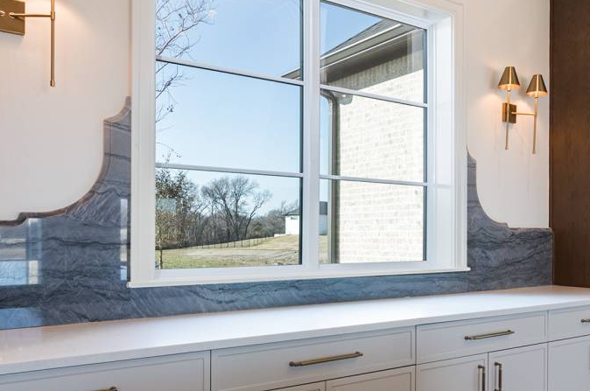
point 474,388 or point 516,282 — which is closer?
point 474,388

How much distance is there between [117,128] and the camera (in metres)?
2.29

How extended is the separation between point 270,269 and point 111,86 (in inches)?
39.2

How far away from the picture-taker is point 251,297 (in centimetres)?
252

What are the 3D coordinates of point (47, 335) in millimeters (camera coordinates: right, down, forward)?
(-777, 446, 1884)

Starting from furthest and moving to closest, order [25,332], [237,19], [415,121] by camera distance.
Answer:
[415,121], [237,19], [25,332]

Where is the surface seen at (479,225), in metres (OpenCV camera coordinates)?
(1.05, 0.17, 3.32)

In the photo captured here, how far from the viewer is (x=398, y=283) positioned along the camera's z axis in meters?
2.97

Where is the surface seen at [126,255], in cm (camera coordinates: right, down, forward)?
(-63, 23, 225)

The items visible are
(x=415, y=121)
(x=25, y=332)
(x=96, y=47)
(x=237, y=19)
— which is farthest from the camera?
(x=415, y=121)

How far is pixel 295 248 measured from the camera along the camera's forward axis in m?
2.78

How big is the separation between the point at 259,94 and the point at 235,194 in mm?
477

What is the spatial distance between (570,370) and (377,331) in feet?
4.19

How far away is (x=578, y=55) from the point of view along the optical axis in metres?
3.60

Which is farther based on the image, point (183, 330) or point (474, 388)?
point (474, 388)

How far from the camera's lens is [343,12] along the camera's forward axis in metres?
3.10

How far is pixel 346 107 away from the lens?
3.04 meters

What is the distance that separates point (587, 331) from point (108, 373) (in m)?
2.34

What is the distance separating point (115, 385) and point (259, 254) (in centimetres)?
114

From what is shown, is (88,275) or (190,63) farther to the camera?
(190,63)

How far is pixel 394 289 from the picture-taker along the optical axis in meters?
2.95

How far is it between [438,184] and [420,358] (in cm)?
131

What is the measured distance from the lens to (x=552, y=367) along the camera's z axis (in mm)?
2684
